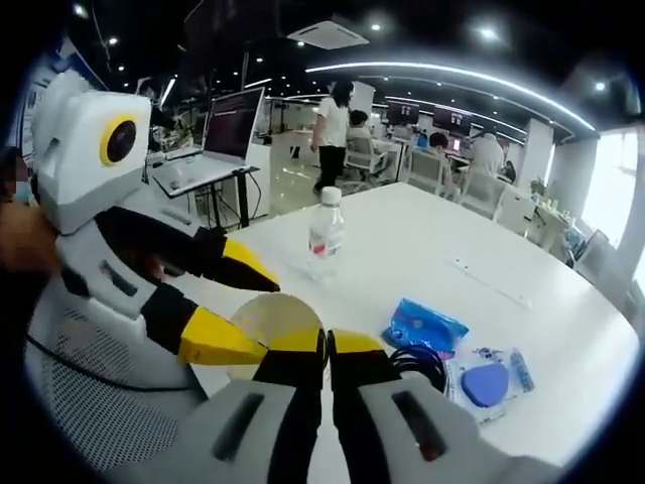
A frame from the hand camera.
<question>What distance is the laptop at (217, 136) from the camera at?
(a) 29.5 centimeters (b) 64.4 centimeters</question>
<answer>(b)</answer>
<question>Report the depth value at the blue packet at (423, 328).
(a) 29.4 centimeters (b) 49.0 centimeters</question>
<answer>(a)</answer>
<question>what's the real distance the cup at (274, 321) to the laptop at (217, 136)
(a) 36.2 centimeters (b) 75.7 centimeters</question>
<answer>(b)</answer>
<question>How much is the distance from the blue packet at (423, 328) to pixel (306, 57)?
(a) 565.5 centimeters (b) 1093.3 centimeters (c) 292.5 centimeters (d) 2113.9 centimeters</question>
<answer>(a)</answer>
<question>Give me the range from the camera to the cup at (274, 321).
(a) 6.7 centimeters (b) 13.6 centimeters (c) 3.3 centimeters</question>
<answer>(b)</answer>
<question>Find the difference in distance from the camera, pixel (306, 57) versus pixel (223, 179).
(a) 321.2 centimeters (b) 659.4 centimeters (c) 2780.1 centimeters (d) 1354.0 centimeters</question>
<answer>(a)</answer>
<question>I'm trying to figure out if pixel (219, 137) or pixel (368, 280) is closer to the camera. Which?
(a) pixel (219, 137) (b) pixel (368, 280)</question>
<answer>(b)</answer>
